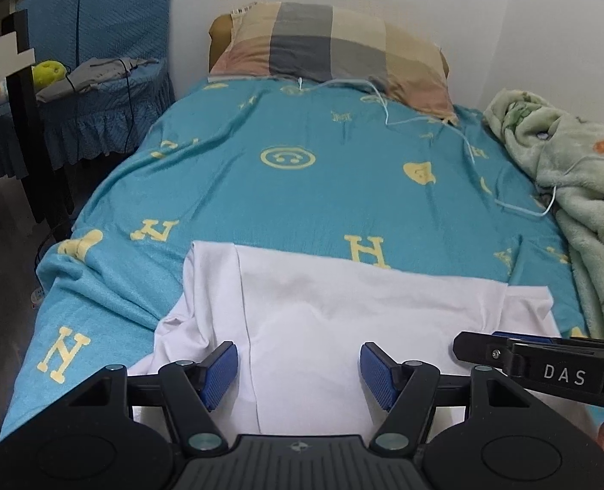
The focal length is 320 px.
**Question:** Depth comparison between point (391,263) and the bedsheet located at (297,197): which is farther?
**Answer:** The bedsheet located at (297,197).

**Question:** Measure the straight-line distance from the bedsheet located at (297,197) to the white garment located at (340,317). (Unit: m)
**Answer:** 0.193m.

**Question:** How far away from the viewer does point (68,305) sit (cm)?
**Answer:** 22.0cm.

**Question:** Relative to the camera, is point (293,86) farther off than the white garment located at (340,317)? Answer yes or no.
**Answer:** Yes.

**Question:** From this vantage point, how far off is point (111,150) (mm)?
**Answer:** 801mm.

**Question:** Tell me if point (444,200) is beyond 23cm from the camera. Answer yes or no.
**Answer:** Yes.

